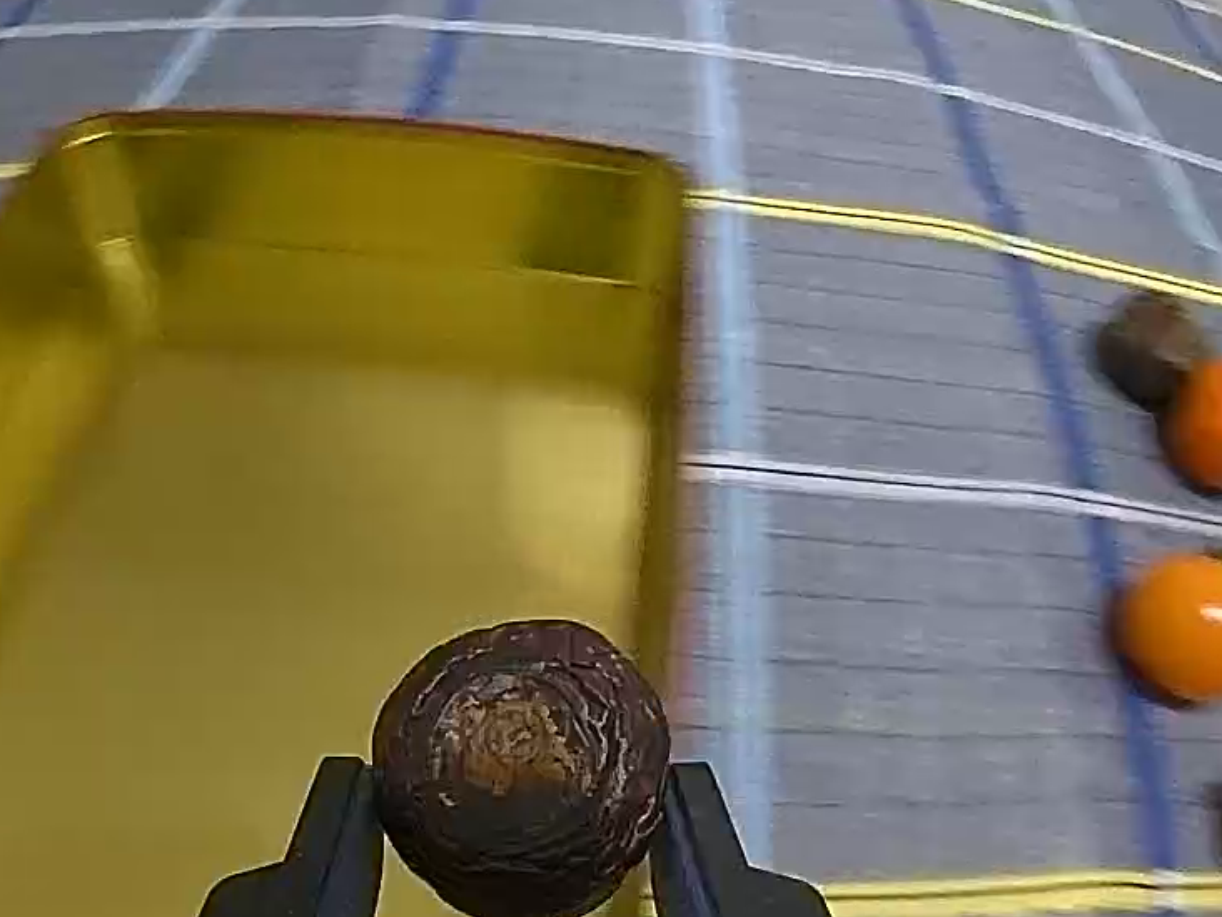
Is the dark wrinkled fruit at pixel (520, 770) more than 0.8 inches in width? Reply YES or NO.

YES

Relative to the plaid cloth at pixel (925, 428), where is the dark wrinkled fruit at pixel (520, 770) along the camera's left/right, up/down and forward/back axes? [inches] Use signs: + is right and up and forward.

(-4.4, -2.0, -6.1)

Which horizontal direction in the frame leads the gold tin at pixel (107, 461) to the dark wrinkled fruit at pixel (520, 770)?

right

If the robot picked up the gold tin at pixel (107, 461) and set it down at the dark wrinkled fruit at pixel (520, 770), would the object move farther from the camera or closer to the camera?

closer

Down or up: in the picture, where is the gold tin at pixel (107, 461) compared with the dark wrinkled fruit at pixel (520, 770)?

up

